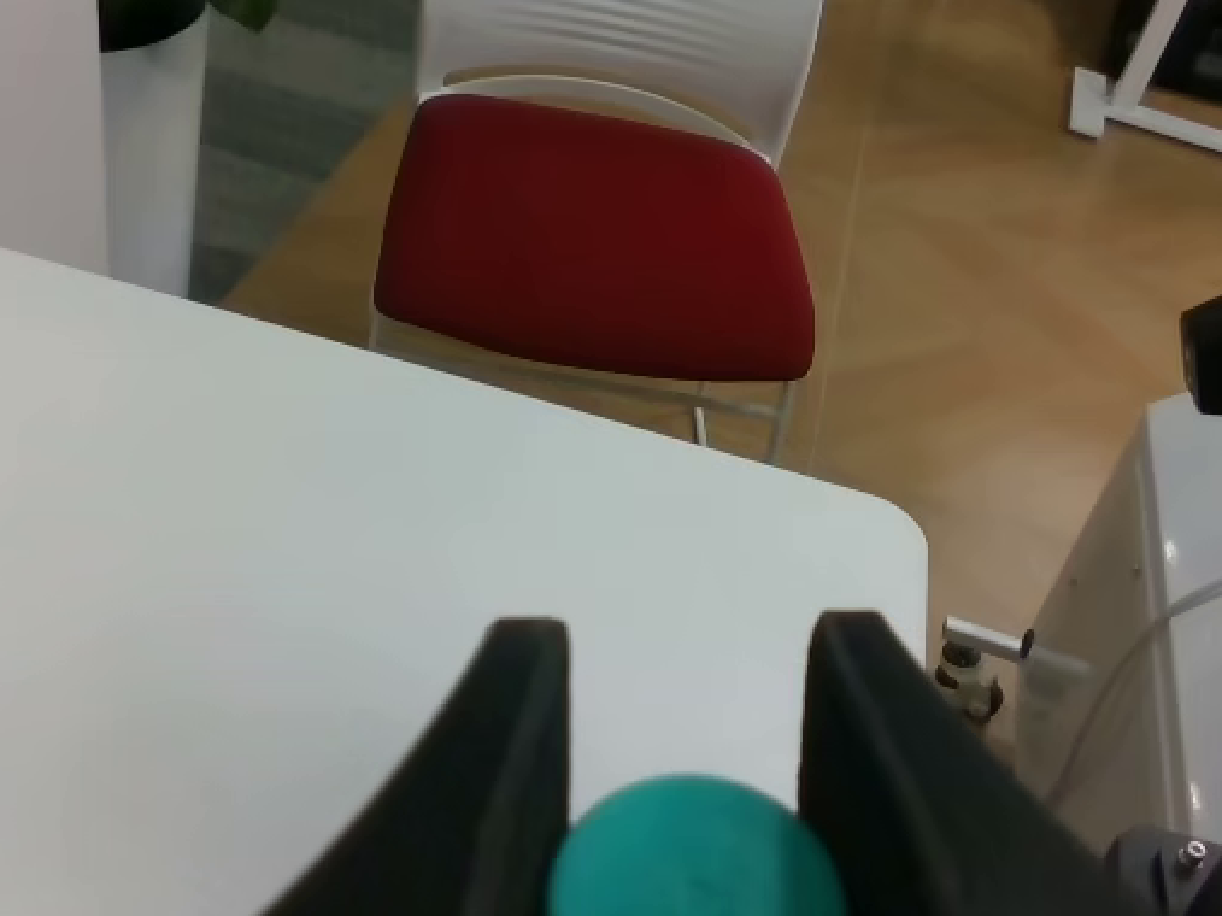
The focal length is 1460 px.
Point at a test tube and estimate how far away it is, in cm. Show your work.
Location: (695, 871)
Endpoints: (560, 855), (825, 855)
Size in the image = 825 − 560 = 265 px
Real size ≈ 1.9 cm
Distance = focal length × real size / size in the image = 1460 × 1.9 / 265 = 10.5 cm
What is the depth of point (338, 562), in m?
0.547
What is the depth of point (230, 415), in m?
0.601
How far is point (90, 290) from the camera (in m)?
0.651
